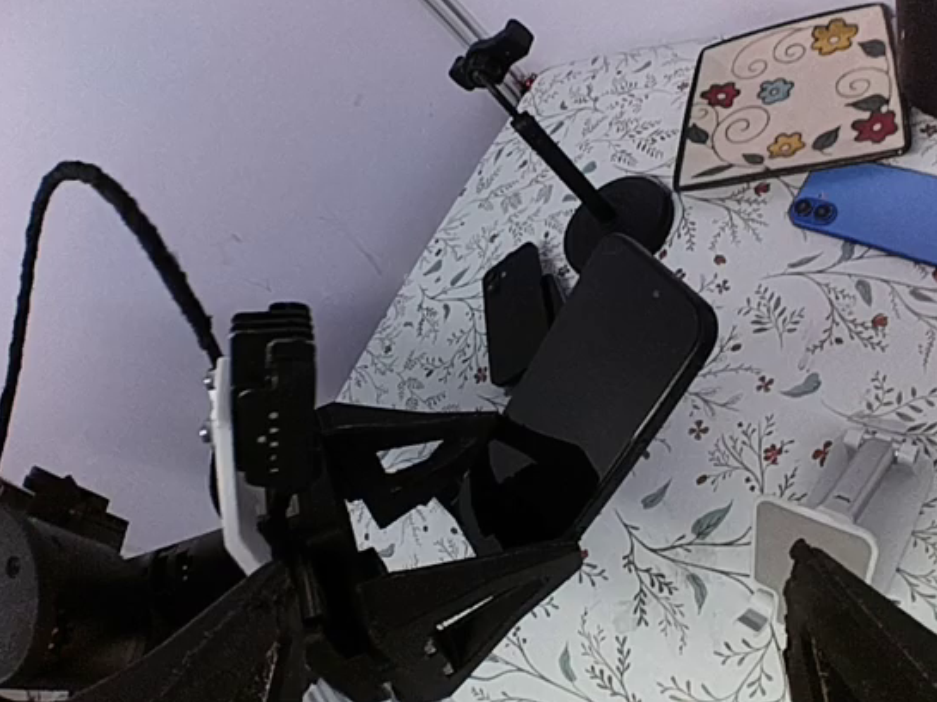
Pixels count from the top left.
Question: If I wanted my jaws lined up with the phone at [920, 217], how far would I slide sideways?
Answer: Right by 26.6 centimeters.

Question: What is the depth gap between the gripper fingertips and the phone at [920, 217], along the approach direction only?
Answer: Approx. 26.9 centimeters.

